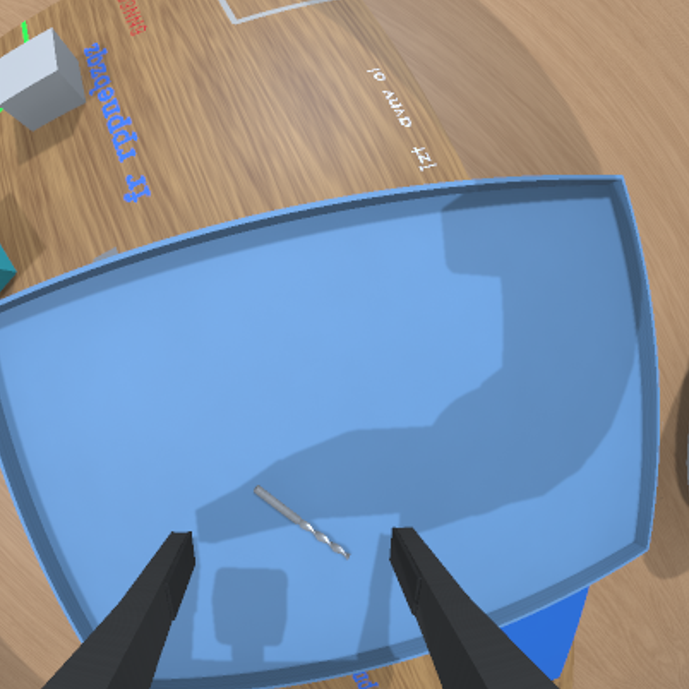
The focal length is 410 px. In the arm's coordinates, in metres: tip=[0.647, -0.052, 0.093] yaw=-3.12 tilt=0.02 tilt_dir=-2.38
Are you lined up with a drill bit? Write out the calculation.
Drill bit: at (297, 520)
Where the gripper would land: (291, 532)
Gap right in the picture ~ 0.002 m
Gap up in the picture ~ 0.007 m
Picture right, in the arm's axes = (cos(yaw), sin(yaw)) = (cos(-3.12), sin(-3.12)) = (-1.000, -0.022)
Picture up, in the arm's axes = (-sin(yaw), cos(yaw)) = (0.022, -1.000)
Move = gap right * picture right + gap up * picture up = 0.002 * (-1.000, -0.022) + 0.007 * (0.022, -1.000) = (-0.002, -0.007) m
Goal = tip + move = (0.647, -0.052) + (-0.002, -0.007) = (0.645, -0.059) m
Distance to move = sqrt((-0.002)**2 + (-0.007)**2) = 0.007 m
Lined up (within 0.02 m)? 0.007 < 0.02, so yes
